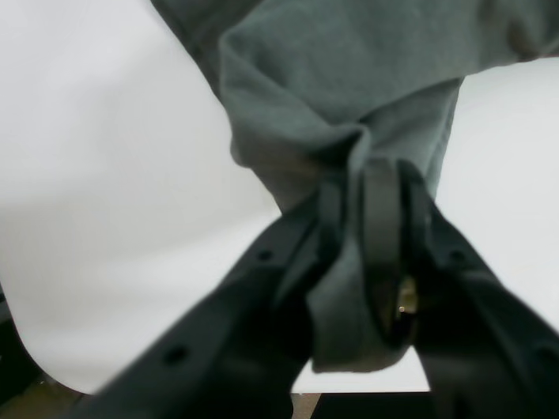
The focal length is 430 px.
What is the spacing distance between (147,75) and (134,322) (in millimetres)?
149

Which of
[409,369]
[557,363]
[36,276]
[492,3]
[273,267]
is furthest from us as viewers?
[36,276]

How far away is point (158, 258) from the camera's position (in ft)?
0.900

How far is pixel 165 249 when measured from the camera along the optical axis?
0.271m

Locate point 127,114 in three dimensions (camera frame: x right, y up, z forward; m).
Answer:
(-0.082, 0.053, 0.264)

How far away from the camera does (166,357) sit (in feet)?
0.216

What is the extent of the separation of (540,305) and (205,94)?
20.1cm

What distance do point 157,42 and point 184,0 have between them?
31 millimetres

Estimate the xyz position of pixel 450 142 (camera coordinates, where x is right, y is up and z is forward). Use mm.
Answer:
(80, 31, 190)

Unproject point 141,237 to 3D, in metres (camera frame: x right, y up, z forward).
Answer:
(-0.079, -0.017, 0.277)

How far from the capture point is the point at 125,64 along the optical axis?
25.8 cm

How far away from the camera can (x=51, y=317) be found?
0.313 meters

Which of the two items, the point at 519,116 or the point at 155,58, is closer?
the point at 519,116

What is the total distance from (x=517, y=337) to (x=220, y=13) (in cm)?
20.7

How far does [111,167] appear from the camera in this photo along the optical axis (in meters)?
0.275

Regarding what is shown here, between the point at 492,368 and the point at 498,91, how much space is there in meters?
0.153

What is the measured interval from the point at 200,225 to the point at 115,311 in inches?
3.35

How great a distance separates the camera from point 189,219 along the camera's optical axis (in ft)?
0.857

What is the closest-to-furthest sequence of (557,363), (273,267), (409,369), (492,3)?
(557,363)
(273,267)
(492,3)
(409,369)

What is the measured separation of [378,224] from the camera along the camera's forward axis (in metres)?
0.091

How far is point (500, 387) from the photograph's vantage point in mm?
58

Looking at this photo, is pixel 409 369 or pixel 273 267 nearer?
pixel 273 267

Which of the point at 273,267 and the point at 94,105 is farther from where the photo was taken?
the point at 94,105
